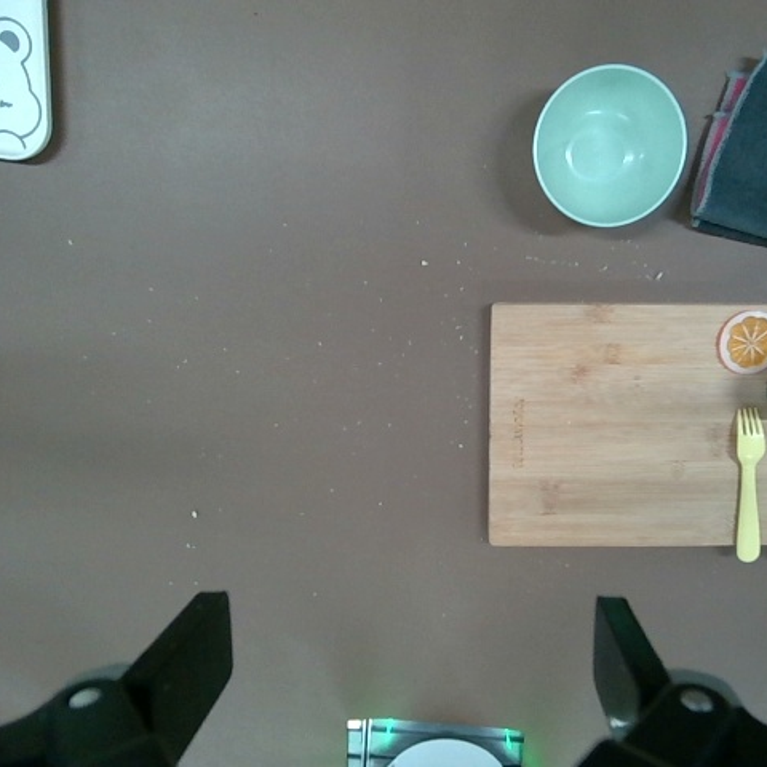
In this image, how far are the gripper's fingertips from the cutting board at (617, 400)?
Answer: 43.6 centimeters.
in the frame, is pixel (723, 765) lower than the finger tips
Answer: Yes.
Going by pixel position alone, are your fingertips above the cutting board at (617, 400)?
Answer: No.
